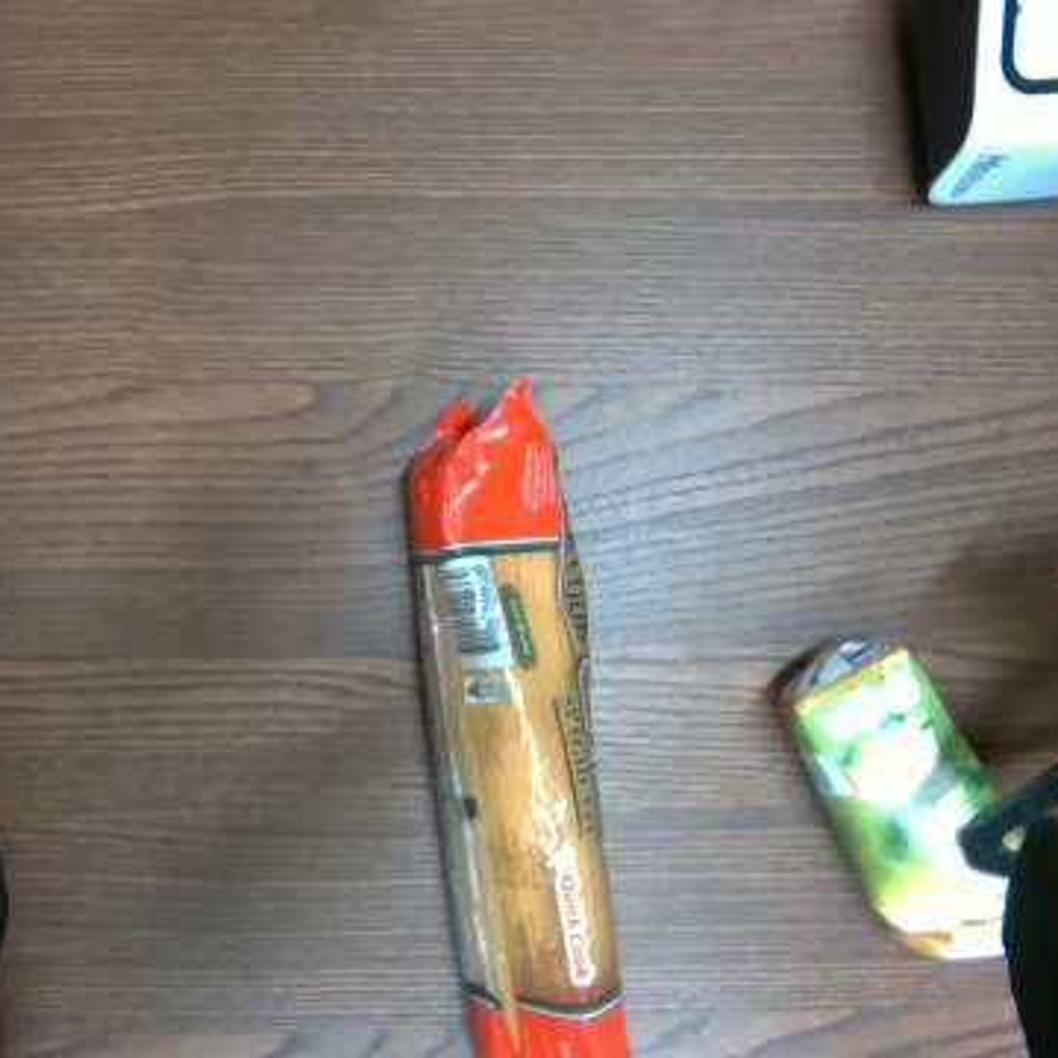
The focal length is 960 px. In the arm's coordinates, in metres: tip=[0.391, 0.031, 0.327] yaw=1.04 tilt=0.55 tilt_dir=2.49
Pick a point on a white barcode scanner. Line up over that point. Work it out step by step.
White barcode scanner: at (1044, 72)
Going straight down, the gripper lands at: (431, 679)
Offset right in the image ≈ 0.250 m
Offset up in the image ≈ 0.256 m
Image right, in the arm's axes = (cos(yaw), sin(yaw)) = (cos(1.04), sin(1.04)) = (0.506, 0.862)
Image up, in the arm's axes = (-sin(yaw), cos(yaw)) = (-0.862, 0.506)
Move = offset right * image right + offset up * image up = 0.250 * (0.506, 0.862) + 0.256 * (-0.862, 0.506) = (-0.094, 0.345) m
Target = tip + move = (0.391, 0.031) + (-0.094, 0.345) = (0.297, 0.376) m
Length of the move = sqrt((-0.094)^2 + 0.345^2) = 0.358 m
Lined up before the move (within 0.02 m)? 0.358 >= 0.02, so no
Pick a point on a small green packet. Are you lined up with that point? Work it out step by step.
Small green packet: at (900, 777)
Going straight down, the gripper lands at: (431, 679)
Offset right in the image ≈ 0.193 m
Offset up in the image ≈ -0.038 m
Image right, in the arm's axes = (cos(yaw), sin(yaw)) = (cos(1.04), sin(1.04)) = (0.506, 0.862)
Image up, in the arm's axes = (-sin(yaw), cos(yaw)) = (-0.862, 0.506)
Move = offset right * image right + offset up * image up = 0.193 * (0.506, 0.862) + (-0.038) * (-0.862, 0.506) = (0.130, 0.147) m
Target = tip + move = (0.391, 0.031) + (0.130, 0.147) = (0.521, 0.178) m
Length of the move = sqrt(0.130^2 + 0.147^2) = 0.196 m
Lined up (within 0.02 m)? 0.196 >= 0.02, so no
